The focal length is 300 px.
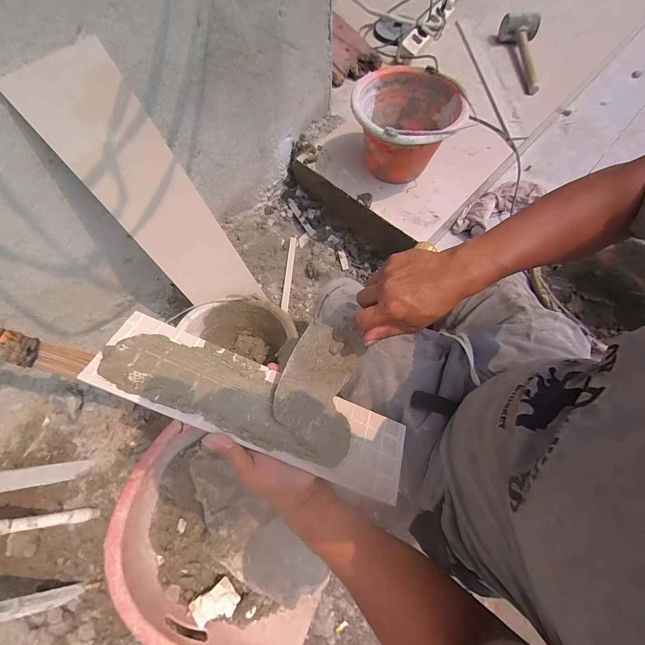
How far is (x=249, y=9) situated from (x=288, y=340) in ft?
2.01

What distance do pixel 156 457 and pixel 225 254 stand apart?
0.42 meters

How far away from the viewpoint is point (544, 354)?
18.51 inches

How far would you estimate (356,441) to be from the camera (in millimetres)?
385

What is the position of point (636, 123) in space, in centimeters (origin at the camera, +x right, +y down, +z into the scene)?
(98.7, -62.6, 95.1)

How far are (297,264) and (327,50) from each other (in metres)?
0.51

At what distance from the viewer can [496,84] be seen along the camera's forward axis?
0.91m

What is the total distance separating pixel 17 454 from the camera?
680 mm

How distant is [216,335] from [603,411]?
69.1cm

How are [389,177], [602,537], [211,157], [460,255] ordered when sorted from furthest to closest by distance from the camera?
[389,177], [211,157], [460,255], [602,537]

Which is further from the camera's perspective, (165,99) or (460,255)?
(165,99)

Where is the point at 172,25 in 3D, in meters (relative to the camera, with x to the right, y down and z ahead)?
(-0.242, -0.481, 0.490)

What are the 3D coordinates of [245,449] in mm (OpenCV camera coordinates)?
(-88, 143, 342)

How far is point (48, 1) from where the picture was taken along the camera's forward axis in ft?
1.25

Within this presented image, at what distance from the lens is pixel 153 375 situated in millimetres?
345

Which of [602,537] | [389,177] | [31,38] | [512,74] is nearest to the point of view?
[602,537]

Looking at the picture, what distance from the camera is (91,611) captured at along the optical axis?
0.59 meters

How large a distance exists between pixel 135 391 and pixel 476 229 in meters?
0.83

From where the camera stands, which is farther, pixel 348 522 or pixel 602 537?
pixel 348 522

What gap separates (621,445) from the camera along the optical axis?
7.65 inches

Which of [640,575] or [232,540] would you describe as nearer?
[640,575]

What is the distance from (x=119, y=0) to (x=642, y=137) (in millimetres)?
1374

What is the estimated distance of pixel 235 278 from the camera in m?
0.69
